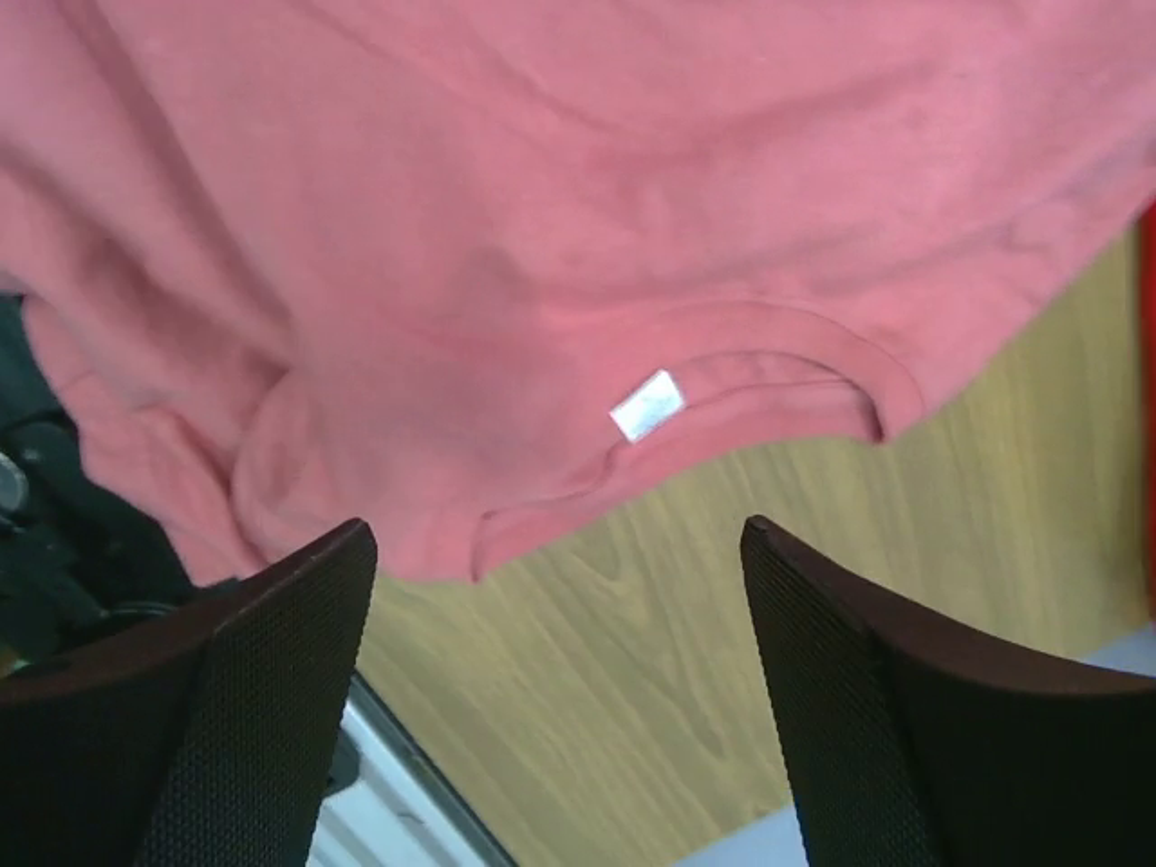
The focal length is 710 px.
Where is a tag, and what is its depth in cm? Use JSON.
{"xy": [656, 401], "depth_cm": 28.0}
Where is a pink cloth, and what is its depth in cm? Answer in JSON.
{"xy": [354, 257], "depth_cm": 23.6}
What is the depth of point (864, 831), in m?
0.085
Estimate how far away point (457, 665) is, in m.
0.311
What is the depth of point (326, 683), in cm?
12.0
